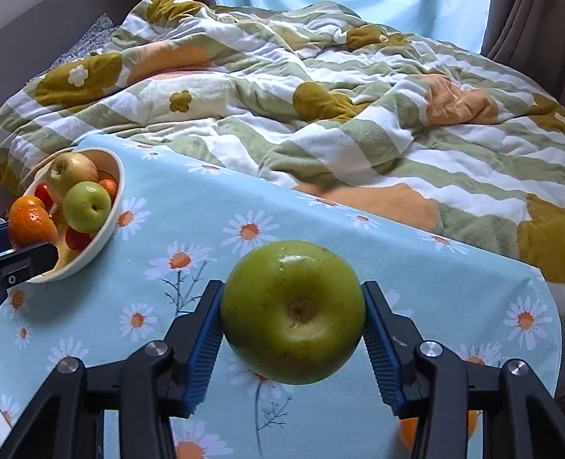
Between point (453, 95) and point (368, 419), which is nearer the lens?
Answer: point (368, 419)
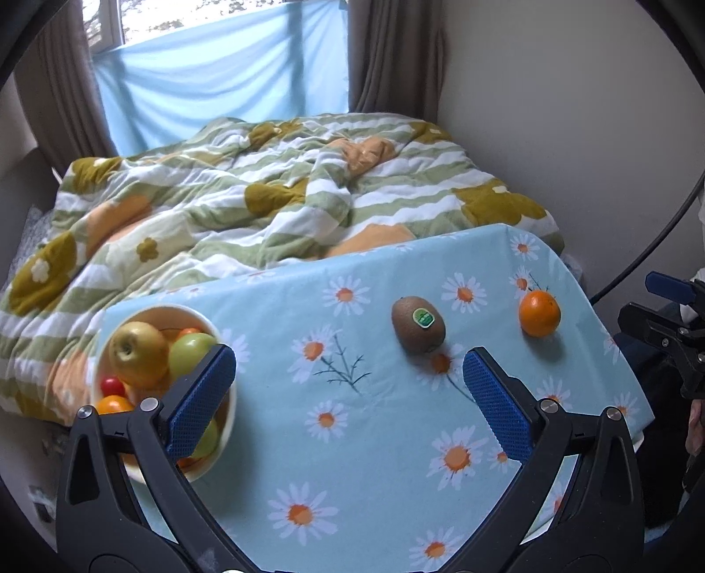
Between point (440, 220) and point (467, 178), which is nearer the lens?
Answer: point (440, 220)
